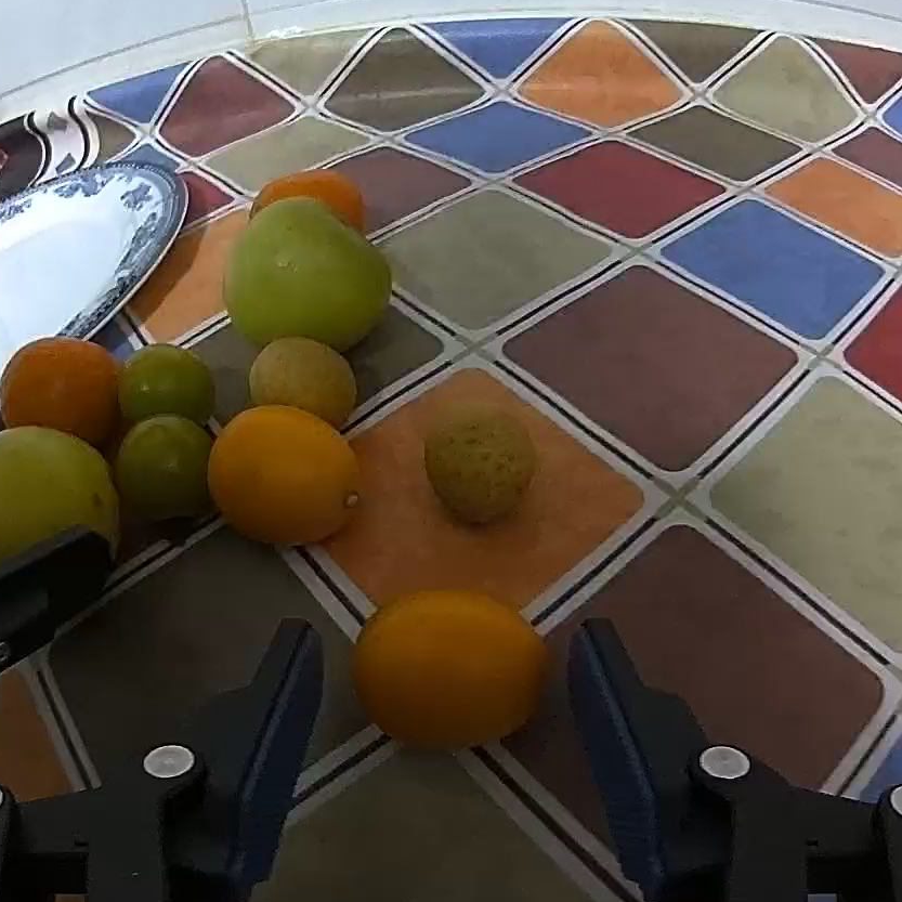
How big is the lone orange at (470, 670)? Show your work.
Real size ~ 3.6 cm
Opposite edges: (352, 670), (546, 670)
Size in the image = 546 - 352 = 194 px
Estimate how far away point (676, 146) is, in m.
0.279
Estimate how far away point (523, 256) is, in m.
0.228
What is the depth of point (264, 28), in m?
0.335
